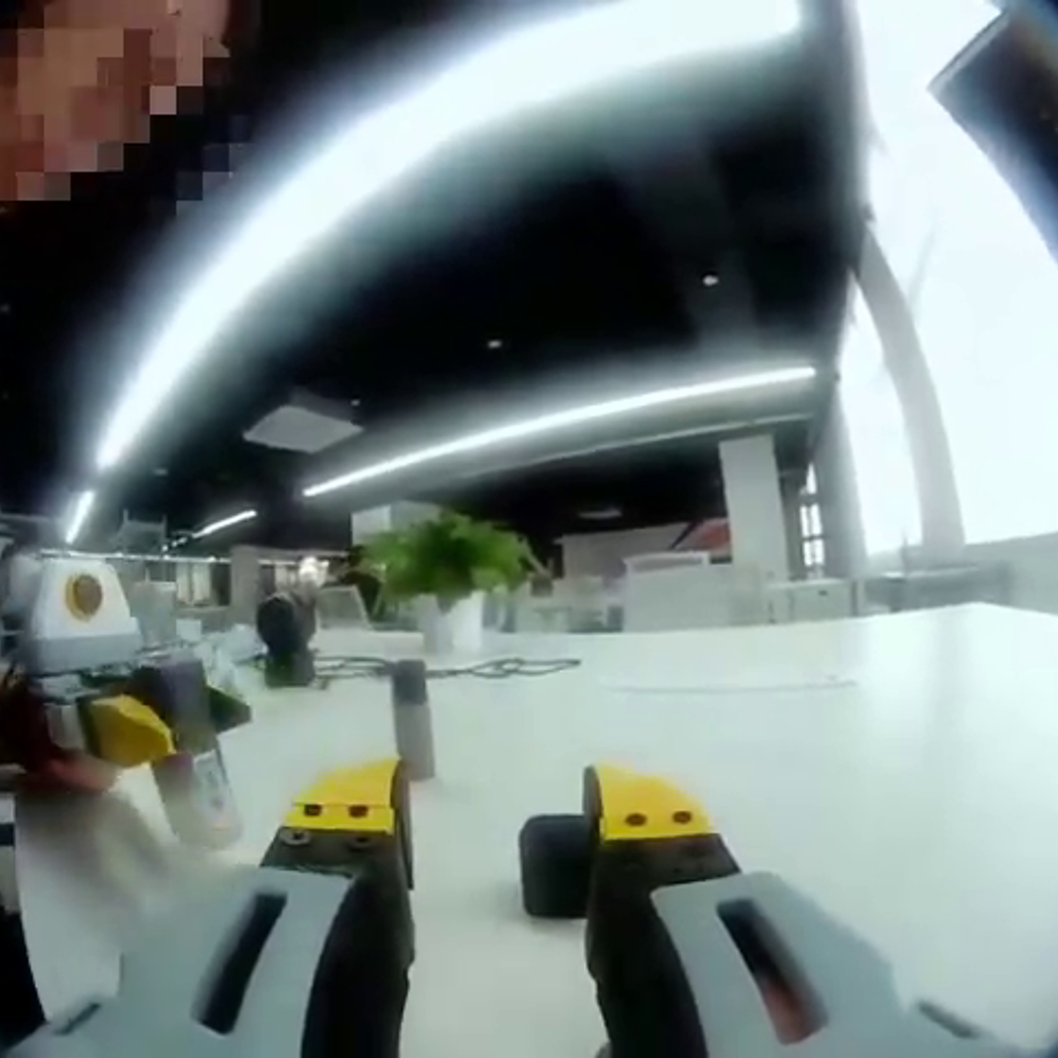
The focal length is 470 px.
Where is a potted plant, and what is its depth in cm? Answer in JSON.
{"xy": [437, 563], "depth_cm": 94.8}
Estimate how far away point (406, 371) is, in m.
3.33
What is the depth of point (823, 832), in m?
0.15
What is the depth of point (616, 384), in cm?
379.3
